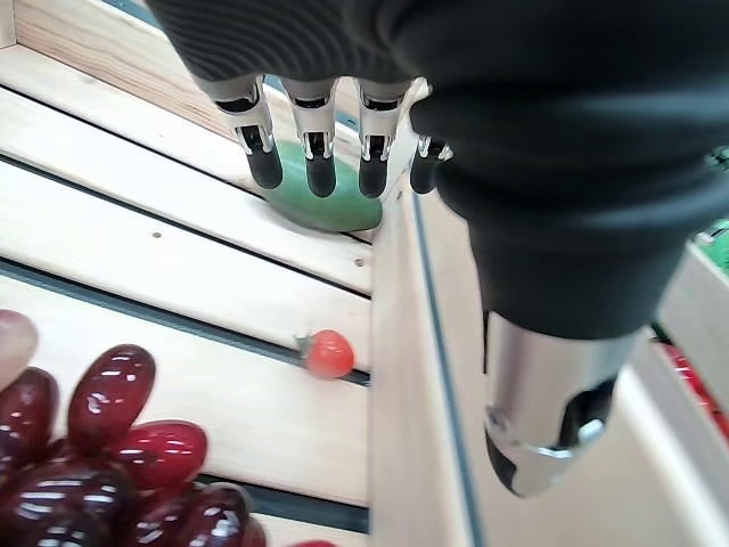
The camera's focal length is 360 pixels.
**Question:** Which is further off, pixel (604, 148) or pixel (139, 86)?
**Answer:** Between pixel (604, 148) and pixel (139, 86), the one lying at greater depth is pixel (139, 86).

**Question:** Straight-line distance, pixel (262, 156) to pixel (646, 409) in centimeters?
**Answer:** From pixel (262, 156) to pixel (646, 409) it is 17 centimeters.

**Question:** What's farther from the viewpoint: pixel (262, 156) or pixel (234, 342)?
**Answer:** Measured from the camera, the farther of pixel (262, 156) and pixel (234, 342) is pixel (234, 342).

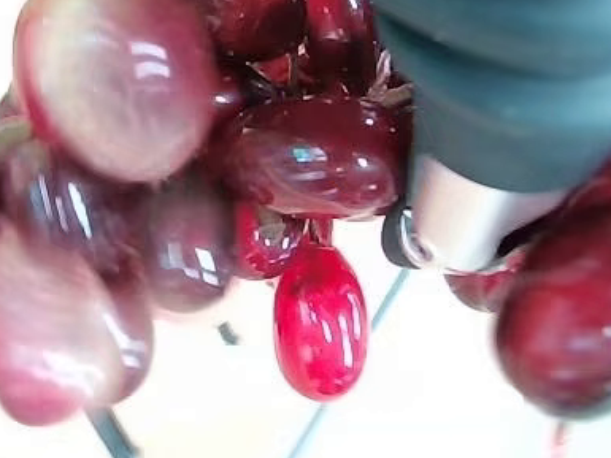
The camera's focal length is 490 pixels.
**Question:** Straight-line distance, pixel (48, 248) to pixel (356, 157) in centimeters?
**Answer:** From pixel (48, 248) to pixel (356, 157) it is 6 centimeters.

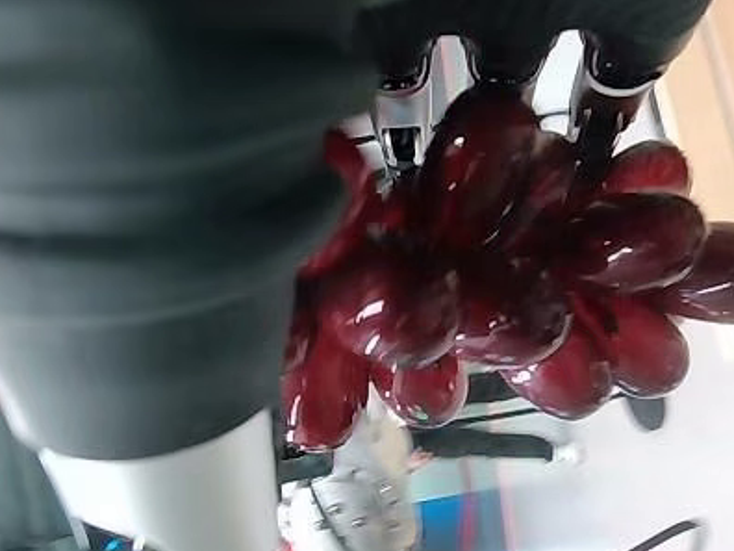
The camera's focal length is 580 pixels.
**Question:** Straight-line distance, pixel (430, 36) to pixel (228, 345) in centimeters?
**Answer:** From pixel (430, 36) to pixel (228, 345) it is 6 centimeters.

